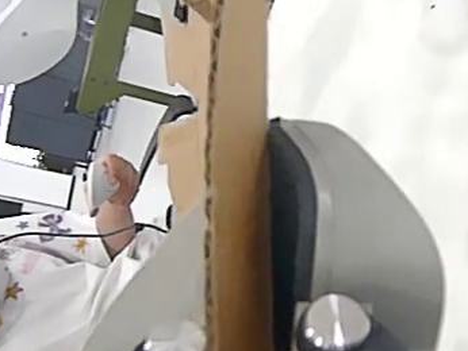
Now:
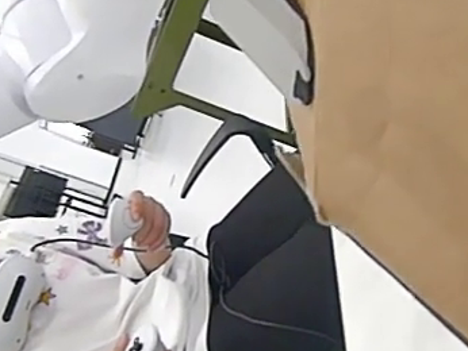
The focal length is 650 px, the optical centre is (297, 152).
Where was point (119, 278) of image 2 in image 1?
[85, 265]
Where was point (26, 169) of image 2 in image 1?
out of view
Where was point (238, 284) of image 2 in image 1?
hidden
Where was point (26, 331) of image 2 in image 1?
out of view
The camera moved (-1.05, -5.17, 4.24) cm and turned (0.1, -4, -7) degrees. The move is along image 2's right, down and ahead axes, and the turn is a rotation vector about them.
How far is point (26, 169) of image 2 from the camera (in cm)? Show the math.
Same point in image 1: out of view, so can't triangulate
Depth ≈ 525.8 cm
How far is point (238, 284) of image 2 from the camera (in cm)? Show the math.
Same point in image 1: hidden, so can't triangulate
Depth ≈ 90.9 cm
